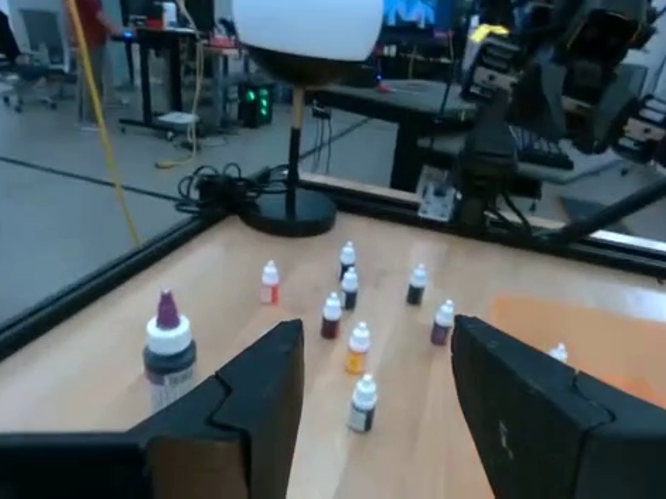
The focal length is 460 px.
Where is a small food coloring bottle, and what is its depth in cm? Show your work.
Pixel: (361, 341)
Edge pixels: (354, 374), (362, 322)
Apparent size = √((362 − 354)² + (374 − 322)²) = 53 px
Actual size ≈ 4.8 cm
Depth = focal length × actual size / apparent size = 460 × 4.8 / 53 = 41.7 cm
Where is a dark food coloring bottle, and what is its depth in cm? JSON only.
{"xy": [420, 274], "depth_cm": 52.8}
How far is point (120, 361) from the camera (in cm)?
40.2
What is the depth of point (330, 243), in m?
0.671
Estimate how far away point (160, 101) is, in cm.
465.4
